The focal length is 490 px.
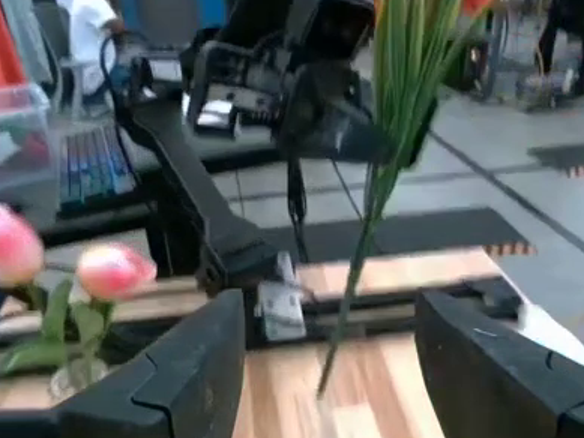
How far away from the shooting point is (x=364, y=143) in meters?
0.282

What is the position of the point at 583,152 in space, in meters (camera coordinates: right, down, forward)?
(2.285, -0.523, 3.816)

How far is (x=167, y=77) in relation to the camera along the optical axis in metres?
0.560

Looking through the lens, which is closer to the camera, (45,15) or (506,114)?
(45,15)

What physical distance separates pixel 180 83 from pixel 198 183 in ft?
0.417

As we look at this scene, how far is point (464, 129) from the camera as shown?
14.625 feet

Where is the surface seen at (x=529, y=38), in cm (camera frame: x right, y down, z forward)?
(265.6, -202.3, 545.8)

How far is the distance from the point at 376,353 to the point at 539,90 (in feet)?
17.287

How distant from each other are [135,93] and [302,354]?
40.3cm

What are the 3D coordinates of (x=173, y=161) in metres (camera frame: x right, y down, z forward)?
(-0.151, -0.073, 0.616)

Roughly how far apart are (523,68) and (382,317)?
5699mm

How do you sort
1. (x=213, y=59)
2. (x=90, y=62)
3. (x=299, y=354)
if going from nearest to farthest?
(x=213, y=59) → (x=299, y=354) → (x=90, y=62)

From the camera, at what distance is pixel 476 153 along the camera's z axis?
389.6 cm

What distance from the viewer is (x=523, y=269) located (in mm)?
2406

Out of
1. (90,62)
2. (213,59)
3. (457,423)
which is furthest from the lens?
(90,62)

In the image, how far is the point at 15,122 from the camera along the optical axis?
3.074 ft

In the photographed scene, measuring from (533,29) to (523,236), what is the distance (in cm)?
365.5

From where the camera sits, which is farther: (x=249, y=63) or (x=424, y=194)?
(x=424, y=194)

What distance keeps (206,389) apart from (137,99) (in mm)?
621

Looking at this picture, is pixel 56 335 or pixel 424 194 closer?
pixel 56 335

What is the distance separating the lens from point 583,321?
80.08 inches

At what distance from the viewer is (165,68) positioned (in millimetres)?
559

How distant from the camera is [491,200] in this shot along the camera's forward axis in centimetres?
311.7
